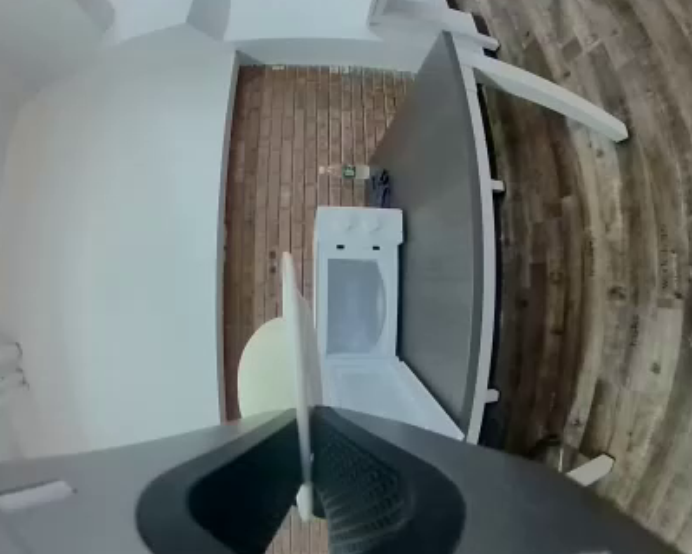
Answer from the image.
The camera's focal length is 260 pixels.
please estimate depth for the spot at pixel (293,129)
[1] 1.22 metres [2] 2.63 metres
1

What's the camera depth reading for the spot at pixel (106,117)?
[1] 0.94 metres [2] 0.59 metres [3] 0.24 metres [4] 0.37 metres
1

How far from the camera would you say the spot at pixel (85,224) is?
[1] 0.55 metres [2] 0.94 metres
2

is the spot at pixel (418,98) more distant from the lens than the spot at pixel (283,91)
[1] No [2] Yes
1

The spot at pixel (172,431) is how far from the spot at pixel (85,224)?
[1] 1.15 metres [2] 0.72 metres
1

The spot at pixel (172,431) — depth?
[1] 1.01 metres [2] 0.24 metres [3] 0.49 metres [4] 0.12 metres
1

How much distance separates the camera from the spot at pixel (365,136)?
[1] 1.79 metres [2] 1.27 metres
2

